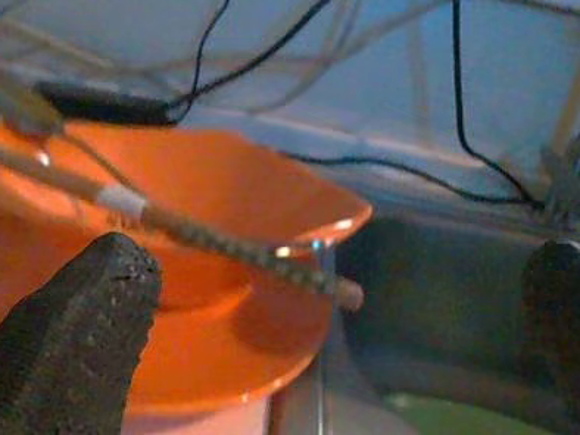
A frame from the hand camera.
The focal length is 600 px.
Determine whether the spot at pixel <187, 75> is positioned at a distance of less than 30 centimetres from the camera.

no

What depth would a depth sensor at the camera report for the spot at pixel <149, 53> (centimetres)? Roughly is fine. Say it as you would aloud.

fifty-eight centimetres

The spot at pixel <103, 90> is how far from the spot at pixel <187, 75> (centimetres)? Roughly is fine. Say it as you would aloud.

eight centimetres

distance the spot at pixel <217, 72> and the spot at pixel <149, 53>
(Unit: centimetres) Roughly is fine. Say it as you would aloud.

seven centimetres

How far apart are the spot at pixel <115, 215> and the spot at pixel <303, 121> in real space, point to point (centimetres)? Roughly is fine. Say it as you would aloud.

thirty-nine centimetres

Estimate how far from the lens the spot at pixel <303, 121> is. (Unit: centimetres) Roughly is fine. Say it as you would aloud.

sixty-one centimetres

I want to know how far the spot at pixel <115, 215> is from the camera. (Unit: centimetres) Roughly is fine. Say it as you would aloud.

twenty-five centimetres

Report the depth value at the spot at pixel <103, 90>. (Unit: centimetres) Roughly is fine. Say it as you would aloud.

fifty-nine centimetres

